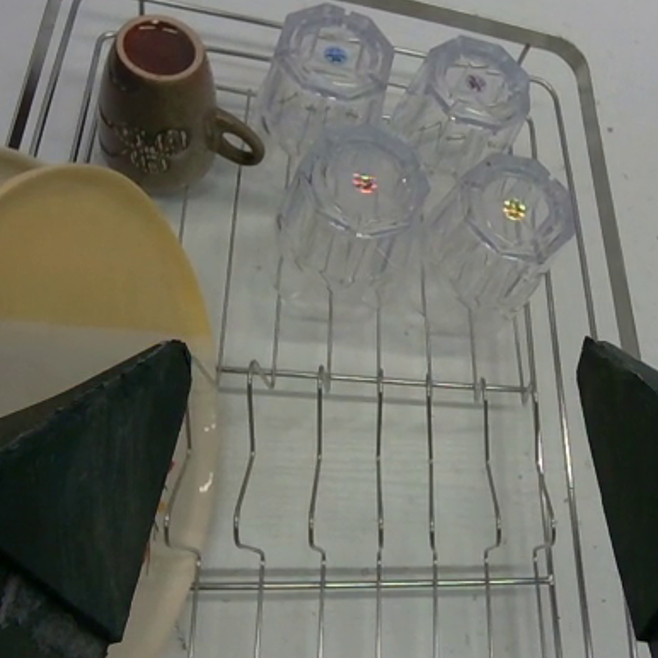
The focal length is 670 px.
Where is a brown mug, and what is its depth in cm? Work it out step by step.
Pixel: (162, 128)
Edge pixels: (116, 38), (200, 178)
Size in pixels = sqrt((200 - 116)^2 + (178 - 38)^2) = 163 px
Physical size: about 9.2 cm
Distance = focal length * physical size / size in pixels = 670 * 9.2 / 163 = 37.8 cm
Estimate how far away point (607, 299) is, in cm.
49.1
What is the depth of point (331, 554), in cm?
35.9
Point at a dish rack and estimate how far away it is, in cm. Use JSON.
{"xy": [409, 534], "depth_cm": 37.6}
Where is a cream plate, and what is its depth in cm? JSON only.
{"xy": [60, 275], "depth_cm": 23.6}
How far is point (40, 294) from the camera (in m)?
0.226
